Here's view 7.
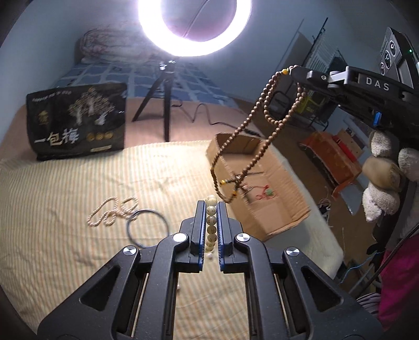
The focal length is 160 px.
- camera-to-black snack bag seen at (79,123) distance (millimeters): 229
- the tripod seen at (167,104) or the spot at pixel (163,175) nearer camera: spot at pixel (163,175)
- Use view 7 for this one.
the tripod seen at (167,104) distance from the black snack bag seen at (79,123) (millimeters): 215
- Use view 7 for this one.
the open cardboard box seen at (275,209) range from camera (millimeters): 356
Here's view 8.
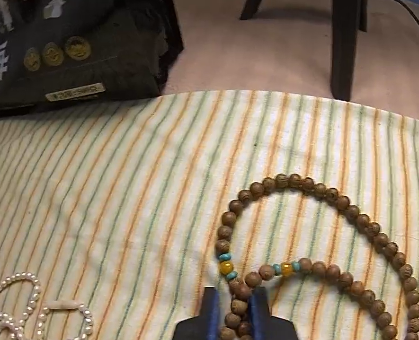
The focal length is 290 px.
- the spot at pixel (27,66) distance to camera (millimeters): 159
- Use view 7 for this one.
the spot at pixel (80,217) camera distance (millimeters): 190
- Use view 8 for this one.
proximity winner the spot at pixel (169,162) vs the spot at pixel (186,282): spot at pixel (186,282)
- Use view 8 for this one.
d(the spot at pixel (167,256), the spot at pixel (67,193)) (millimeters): 71
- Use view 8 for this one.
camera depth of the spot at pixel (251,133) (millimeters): 154
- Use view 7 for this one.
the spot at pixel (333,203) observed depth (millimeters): 1129
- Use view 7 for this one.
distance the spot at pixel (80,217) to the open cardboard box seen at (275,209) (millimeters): 403
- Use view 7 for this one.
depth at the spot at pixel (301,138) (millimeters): 1883
